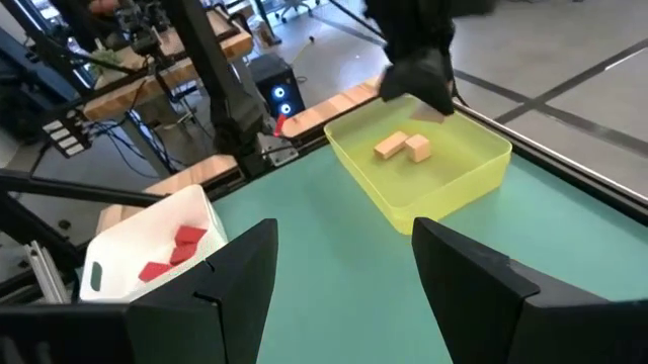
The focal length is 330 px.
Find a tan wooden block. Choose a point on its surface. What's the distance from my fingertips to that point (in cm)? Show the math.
Where the fingertips would meet: pixel (353, 235), depth ~ 10.9 cm
Tan wooden block: pixel (392, 145), depth ~ 57.5 cm
Ahead = object depth - fingertip depth = 57.5 - 10.9 = 46.6 cm
Right of the fingertips ~ 11.2 cm
Down from the fingertips ~ -7.8 cm
Straight-line distance = sqrt(ahead**2 + right**2 + down**2) = sqrt(46.6**2 + 11.2**2 + (-7.8)**2) = 48.6 cm
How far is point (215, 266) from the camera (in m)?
0.071
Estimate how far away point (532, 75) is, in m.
2.087
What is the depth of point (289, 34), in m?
4.130
